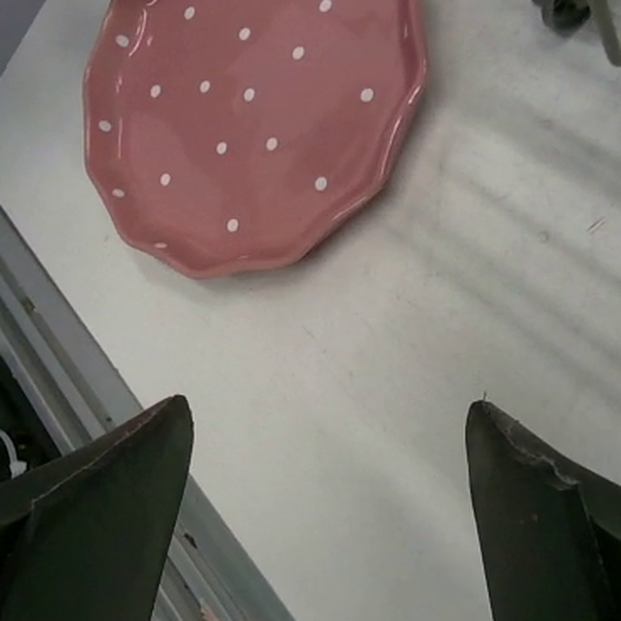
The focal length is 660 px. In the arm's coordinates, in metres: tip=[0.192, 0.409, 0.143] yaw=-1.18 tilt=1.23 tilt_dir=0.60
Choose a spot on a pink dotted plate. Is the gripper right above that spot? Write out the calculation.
Pink dotted plate: at (251, 84)
Spot straight below the gripper: (500, 465)
Offset right in the image ≈ -0.108 m
Offset up in the image ≈ 0.193 m
Image right, in the arm's axes = (cos(yaw), sin(yaw)) = (cos(-1.18), sin(-1.18)) = (0.381, -0.925)
Image up, in the arm's axes = (-sin(yaw), cos(yaw)) = (0.925, 0.381)
Move = offset right × image right + offset up × image up = -0.108 × (0.381, -0.925) + 0.193 × (0.925, 0.381) = (0.137, 0.173) m
New position = tip + move = (0.192, 0.409) + (0.137, 0.173) = (0.329, 0.582) m
Length of the move = √(0.137² + 0.173²) = 0.221 m
Lined up (within 0.02 m)? 0.221 ≥ 0.02, so no
